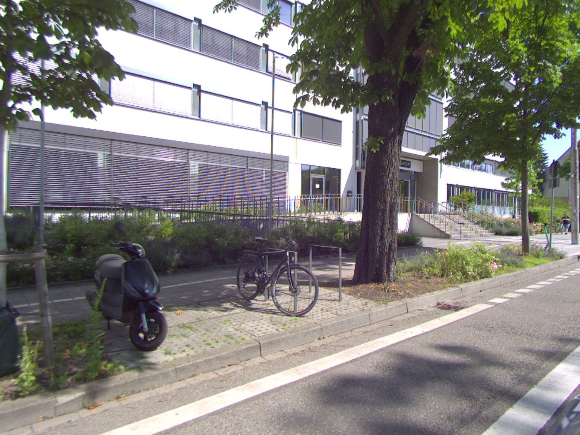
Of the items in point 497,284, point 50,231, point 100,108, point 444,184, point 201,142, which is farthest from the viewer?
point 444,184

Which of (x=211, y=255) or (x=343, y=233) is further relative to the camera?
(x=343, y=233)

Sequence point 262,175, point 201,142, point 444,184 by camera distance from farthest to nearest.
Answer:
point 444,184, point 262,175, point 201,142

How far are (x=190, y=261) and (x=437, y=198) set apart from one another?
2307cm

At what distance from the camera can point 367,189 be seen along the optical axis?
7.23 metres

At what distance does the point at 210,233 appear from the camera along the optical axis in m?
9.99

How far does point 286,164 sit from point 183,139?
6204 millimetres

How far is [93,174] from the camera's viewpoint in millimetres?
14691

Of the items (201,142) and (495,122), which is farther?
(201,142)

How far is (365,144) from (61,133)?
12363 millimetres

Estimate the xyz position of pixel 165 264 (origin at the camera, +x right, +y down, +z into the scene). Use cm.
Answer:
(-287, 104, 857)

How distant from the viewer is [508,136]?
1251 centimetres

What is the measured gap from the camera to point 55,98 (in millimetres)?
3827

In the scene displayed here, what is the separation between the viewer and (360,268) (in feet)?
23.9

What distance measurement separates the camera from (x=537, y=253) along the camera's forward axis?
1289 cm

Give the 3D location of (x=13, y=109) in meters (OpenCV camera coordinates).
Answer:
(-2.60, -0.98, 3.47)

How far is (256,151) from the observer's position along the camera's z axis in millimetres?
19729

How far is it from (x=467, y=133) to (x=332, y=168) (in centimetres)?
1372

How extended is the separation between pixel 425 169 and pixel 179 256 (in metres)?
23.8

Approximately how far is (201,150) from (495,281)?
13.6 m

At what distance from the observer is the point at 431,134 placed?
30421 millimetres

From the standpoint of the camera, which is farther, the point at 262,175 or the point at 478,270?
the point at 262,175

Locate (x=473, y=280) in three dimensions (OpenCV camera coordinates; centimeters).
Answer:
(397, 131, 808)
